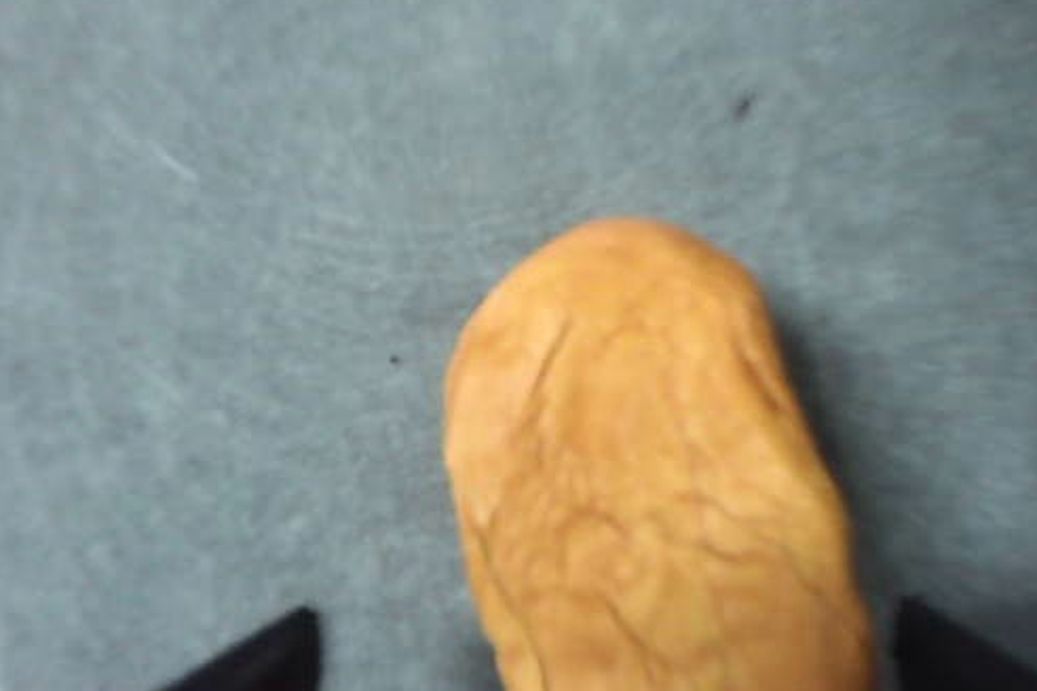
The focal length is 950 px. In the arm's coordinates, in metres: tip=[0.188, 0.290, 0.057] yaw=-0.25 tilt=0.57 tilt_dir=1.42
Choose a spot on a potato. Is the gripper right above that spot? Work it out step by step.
Potato: pixel (653, 520)
Spot straight below the gripper: (613, 635)
Offset right in the picture ~ 0.005 m
Offset up in the picture ~ 0.014 m
Picture right, in the arm's axes = (cos(yaw), sin(yaw)) = (cos(-0.25), sin(-0.25)) = (0.969, -0.247)
Picture up, in the arm's axes = (-sin(yaw), cos(yaw)) = (0.247, 0.969)
Move = offset right * picture right + offset up * picture up = 0.005 * (0.969, -0.247) + 0.014 * (0.247, 0.969) = (0.008, 0.012) m
New position = tip + move = (0.188, 0.290) + (0.008, 0.012) = (0.196, 0.302) m
Length of the move = sqrt(0.008**2 + 0.012**2) = 0.014 m
Lined up (within 0.02 m)? 0.014 < 0.02, so yes
